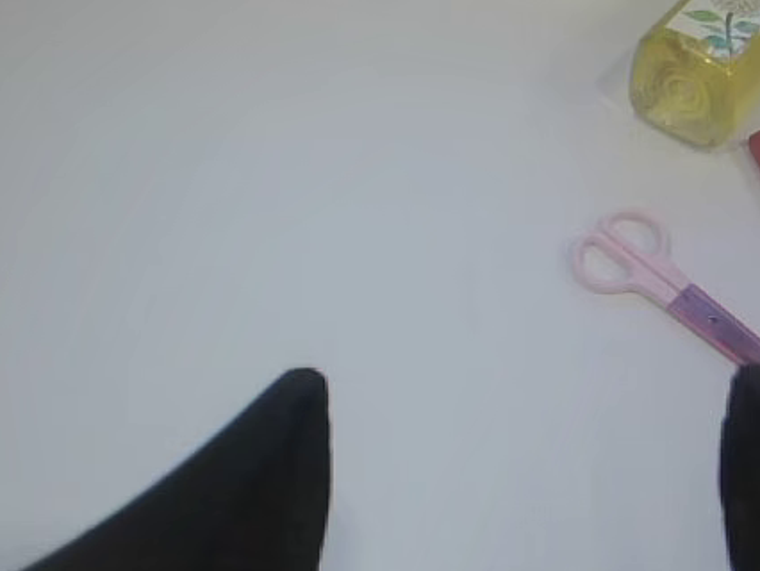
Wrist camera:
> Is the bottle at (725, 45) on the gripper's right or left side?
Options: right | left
right
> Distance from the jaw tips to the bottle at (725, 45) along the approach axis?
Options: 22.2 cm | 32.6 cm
32.6 cm
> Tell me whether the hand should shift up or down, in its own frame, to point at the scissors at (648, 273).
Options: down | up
down
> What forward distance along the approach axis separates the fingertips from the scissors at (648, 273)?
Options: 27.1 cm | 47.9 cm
27.1 cm
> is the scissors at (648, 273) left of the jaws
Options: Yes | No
No
